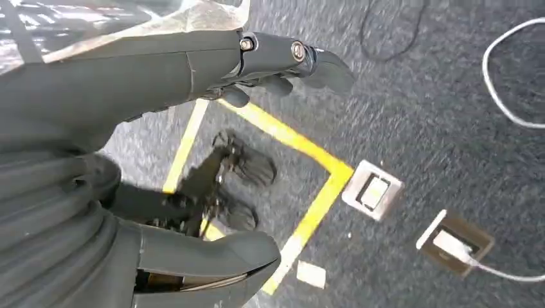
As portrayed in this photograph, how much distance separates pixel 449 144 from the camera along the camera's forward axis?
592mm

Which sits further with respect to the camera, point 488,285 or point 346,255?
point 346,255

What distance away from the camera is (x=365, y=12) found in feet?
2.077

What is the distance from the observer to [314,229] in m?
0.765

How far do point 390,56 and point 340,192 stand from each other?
350 millimetres

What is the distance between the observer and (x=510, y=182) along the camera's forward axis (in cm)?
55.2

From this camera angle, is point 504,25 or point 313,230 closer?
point 504,25

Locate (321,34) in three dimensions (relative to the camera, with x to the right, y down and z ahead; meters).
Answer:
(0.110, -0.300, 0.680)

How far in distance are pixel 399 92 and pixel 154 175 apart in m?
0.848

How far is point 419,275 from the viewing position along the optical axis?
654 millimetres

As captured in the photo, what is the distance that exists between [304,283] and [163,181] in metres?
0.596

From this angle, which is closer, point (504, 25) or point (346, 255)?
point (504, 25)

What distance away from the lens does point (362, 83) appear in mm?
659

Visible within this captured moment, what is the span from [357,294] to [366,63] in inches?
23.45

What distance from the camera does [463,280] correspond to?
61.3cm

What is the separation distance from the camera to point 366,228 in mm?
699

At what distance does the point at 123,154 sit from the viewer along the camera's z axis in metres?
1.048

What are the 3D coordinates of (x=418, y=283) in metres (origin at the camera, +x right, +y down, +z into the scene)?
(0.341, 0.310, 0.658)

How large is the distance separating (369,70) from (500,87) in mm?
259

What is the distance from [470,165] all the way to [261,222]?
0.564 meters

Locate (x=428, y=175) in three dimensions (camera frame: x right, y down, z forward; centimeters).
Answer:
(34.1, 4.5, 61.9)
